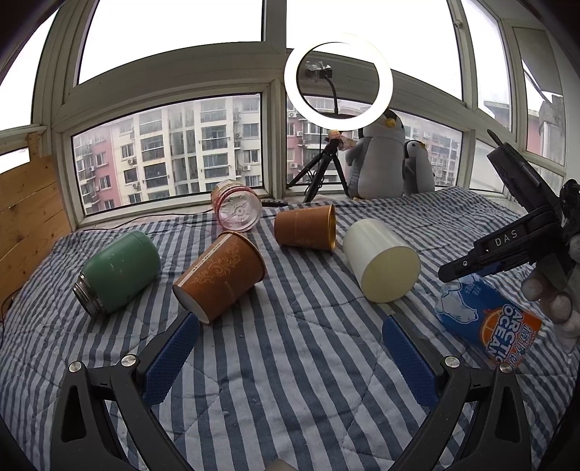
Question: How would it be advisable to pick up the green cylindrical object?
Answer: Grip it gently around its sides.

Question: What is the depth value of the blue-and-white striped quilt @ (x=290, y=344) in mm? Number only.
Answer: 191

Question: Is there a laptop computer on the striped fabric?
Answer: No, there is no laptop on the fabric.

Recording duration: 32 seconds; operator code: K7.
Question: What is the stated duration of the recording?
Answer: The stated duration is 32 seconds.

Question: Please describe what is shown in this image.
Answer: Several cup-like and cylindrical objects lie on striped fabric beside large windows, with a ring light and plush penguins behind them and black robotic grippers in view.

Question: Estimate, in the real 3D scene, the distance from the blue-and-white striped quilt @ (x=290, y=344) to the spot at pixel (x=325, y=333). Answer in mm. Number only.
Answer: 36

